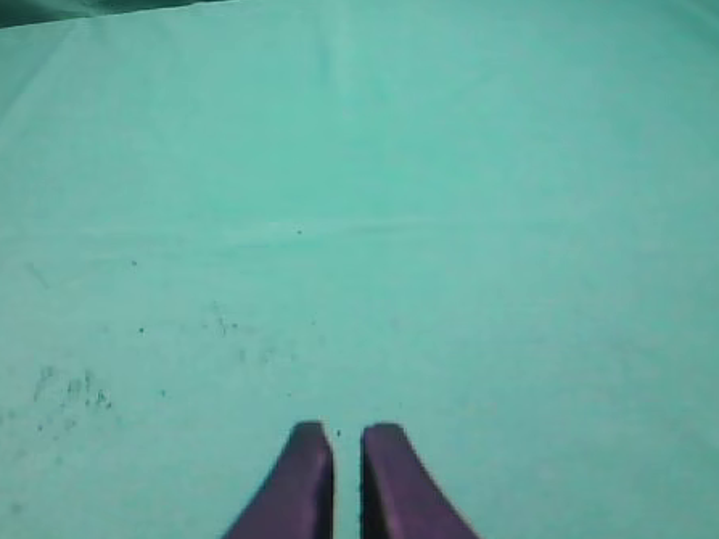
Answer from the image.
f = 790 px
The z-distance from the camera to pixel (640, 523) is 0.25 m.
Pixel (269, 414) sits 0.31 m from the camera.
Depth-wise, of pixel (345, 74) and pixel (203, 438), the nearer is pixel (203, 438).
